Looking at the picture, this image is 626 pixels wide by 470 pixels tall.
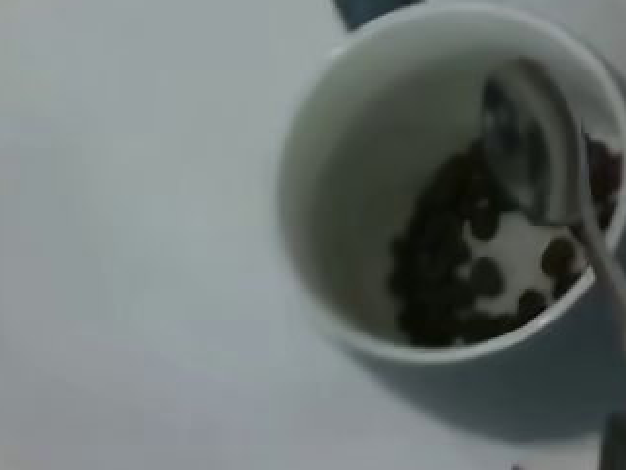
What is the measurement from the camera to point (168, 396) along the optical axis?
0.361 metres

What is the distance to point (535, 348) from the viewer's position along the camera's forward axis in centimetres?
24.5

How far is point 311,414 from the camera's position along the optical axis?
0.340 m

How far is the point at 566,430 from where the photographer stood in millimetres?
304

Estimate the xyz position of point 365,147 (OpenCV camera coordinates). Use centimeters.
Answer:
(1.2, -2.1, 28.0)

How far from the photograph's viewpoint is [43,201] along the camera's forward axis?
1.312ft

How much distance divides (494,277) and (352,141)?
6.3cm

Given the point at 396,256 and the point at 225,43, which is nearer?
the point at 396,256

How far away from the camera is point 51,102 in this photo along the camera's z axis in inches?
16.12

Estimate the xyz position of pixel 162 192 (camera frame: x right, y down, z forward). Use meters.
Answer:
(-0.048, -0.014, 0.380)

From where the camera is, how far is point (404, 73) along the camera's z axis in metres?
0.262

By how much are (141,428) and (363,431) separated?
73 mm

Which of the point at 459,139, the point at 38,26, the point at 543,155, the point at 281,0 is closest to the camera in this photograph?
the point at 543,155

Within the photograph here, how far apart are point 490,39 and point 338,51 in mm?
33

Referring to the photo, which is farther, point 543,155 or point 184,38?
point 184,38

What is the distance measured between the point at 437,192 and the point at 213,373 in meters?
0.094

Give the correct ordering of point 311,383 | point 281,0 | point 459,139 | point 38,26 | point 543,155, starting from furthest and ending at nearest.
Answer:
point 38,26
point 281,0
point 311,383
point 459,139
point 543,155

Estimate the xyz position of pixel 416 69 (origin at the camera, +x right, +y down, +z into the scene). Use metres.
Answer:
(0.023, -0.037, 0.265)

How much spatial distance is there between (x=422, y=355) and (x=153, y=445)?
144mm

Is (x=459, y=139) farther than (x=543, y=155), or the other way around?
(x=459, y=139)

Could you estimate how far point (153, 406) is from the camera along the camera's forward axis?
0.363 m

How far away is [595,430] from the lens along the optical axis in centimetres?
30.1

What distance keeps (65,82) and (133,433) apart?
126 millimetres
